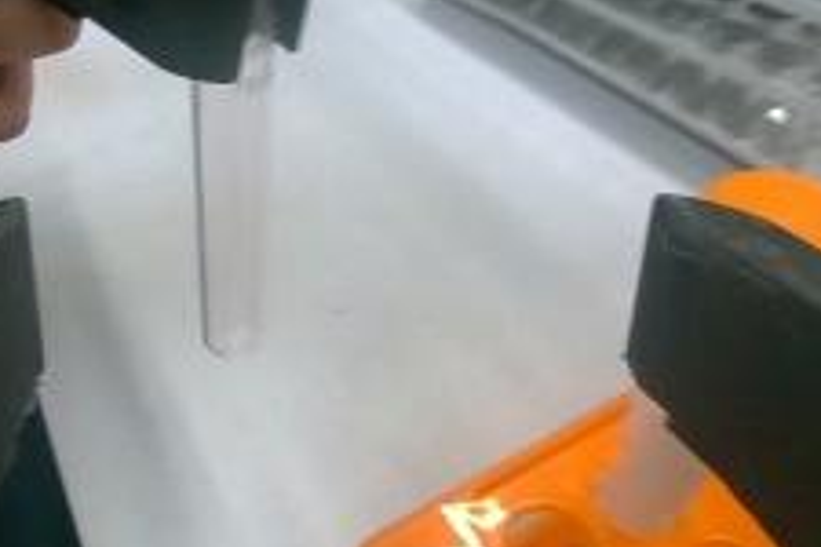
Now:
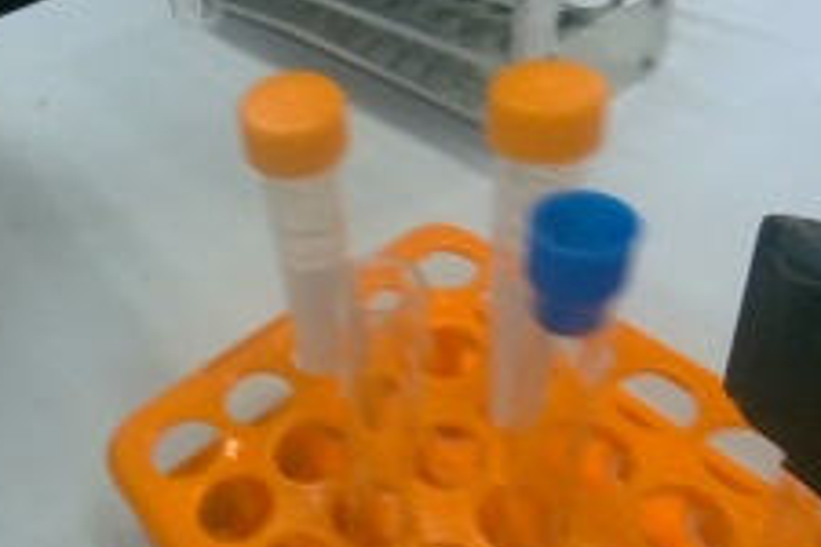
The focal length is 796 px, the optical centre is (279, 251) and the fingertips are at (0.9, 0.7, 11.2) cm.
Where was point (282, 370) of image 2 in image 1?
[582, 515]
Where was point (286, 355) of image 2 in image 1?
[586, 497]
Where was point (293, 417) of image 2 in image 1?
out of view
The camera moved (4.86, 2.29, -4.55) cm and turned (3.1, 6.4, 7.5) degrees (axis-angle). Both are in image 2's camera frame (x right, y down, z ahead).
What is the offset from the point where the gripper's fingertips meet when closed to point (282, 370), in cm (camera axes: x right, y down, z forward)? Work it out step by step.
In image 1: (582, 515)
Lens distortion: small
Corrected for the turn = (582, 515) rotated by (-3.1, -6.4, -7.5) degrees = (522, 517)
Shift in x = 522 - 282 = 240 px
Pixels from centre = 522 - 279 = 243 px
Depth = (focal length * move right - pixels from centre * move ahead) / shift = (796 * 4.86 - 243 * (-4.55)) / 240 = (3868.56 - (-1105.65)) / 240 = 4974.21 / 240 = 20.7 cm
Right of the camera = (x - centre x) * depth / focal length = (282 - 279) * 20.7 / 796 = 0.1 cm
Down from the camera = (y - centre y) * depth / focal length = (370 - 251) * 20.7 / 796 = 3.1 cm
Offset = (right, down, depth) - fingertips = (0.1, 3.1, 20.7) - (0.9, 0.7, 11.2) = (-0.8, 2.4, 9.5) cm
Between the fingers? no
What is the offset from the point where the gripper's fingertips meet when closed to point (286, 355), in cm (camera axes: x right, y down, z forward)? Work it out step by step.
In image 1: (586, 497)
Lens distortion: small
Corrected for the turn = (586, 497) rotated by (-3.1, -6.4, -7.5) degrees = (523, 499)
Shift in x = 523 - 286 = 237 px
Pixels from centre = 523 - 279 = 244 px
Depth = (focal length * move right - pixels from centre * move ahead) / shift = (796 * 4.86 - 244 * (-4.55)) / 237 = (3868.56 - (-1110.2)) / 237 = 4978.76 / 237 = 21.0 cm
Right of the camera = (x - centre x) * depth / focal length = (286 - 279) * 21.0 / 796 = 0.2 cm
Down from the camera = (y - centre y) * depth / focal length = (355 - 251) * 21.0 / 796 = 2.7 cm
Offset = (right, down, depth) - fingertips = (0.2, 2.7, 21.0) - (0.9, 0.7, 11.2) = (-0.7, 2.0, 9.8) cm
Between the fingers? no
